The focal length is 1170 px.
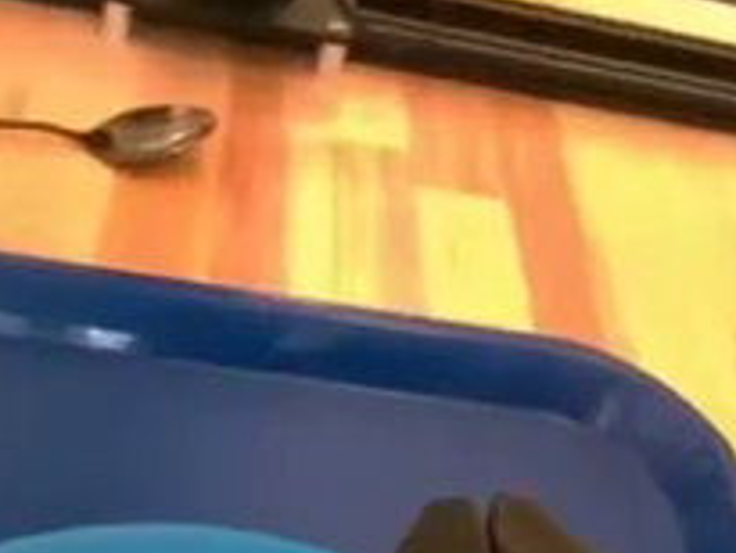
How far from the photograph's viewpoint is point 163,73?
0.55m

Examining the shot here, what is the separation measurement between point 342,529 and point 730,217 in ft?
0.99

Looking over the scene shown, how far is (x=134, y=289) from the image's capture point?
1.307 feet

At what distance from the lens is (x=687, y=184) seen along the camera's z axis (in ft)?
1.94

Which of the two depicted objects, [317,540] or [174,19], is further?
[174,19]

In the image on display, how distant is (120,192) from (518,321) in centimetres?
17.0

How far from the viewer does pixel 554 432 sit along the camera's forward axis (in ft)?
1.38

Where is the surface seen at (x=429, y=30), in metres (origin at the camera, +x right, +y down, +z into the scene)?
(0.032, -0.128, 0.622)

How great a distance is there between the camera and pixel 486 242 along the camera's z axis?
511 millimetres

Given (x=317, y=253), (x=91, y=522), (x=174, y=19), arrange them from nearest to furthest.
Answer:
(x=91, y=522), (x=317, y=253), (x=174, y=19)

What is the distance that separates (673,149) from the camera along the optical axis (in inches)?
24.20

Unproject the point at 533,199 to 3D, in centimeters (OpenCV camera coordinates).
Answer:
(7.6, -3.5, 54.6)

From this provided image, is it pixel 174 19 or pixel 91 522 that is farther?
pixel 174 19

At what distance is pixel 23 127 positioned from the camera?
49.5 cm

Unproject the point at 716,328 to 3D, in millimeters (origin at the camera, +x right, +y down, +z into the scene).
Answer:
(149, 23, 500)

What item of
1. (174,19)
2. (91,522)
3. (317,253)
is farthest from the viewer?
(174,19)

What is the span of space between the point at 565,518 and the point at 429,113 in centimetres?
25.8

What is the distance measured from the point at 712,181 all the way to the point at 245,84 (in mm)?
239

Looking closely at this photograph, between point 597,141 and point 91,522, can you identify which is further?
point 597,141

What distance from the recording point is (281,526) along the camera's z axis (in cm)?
35.7

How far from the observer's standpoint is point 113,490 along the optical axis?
354 mm

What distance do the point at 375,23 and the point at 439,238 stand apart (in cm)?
16.2

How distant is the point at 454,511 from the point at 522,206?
446mm
